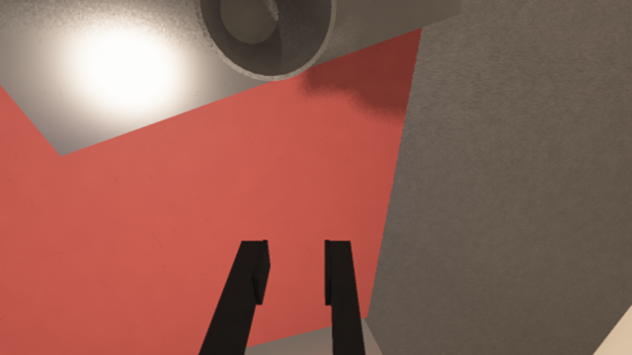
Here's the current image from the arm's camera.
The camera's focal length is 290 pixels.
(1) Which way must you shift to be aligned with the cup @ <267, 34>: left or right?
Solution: left
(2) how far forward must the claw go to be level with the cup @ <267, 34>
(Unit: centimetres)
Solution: 21.5 centimetres
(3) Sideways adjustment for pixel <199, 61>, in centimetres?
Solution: 10.3 centimetres to the left
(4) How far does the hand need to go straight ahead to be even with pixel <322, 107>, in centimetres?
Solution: 23.9 centimetres
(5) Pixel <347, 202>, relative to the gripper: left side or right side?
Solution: right
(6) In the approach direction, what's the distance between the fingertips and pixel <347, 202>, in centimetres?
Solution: 25.3 centimetres
